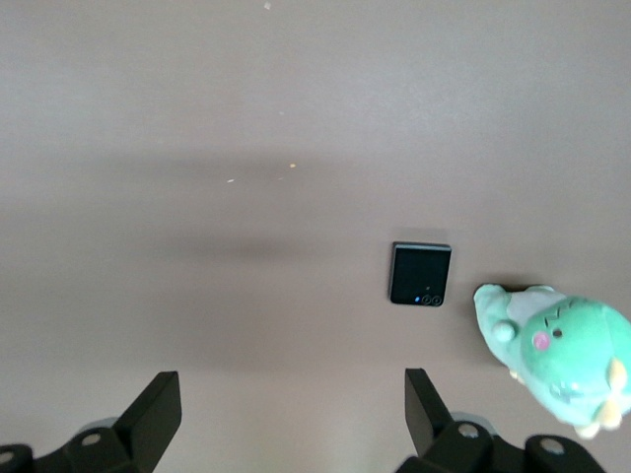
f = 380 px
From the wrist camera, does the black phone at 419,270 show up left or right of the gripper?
right

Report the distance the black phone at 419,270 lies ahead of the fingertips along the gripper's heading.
32.9 cm

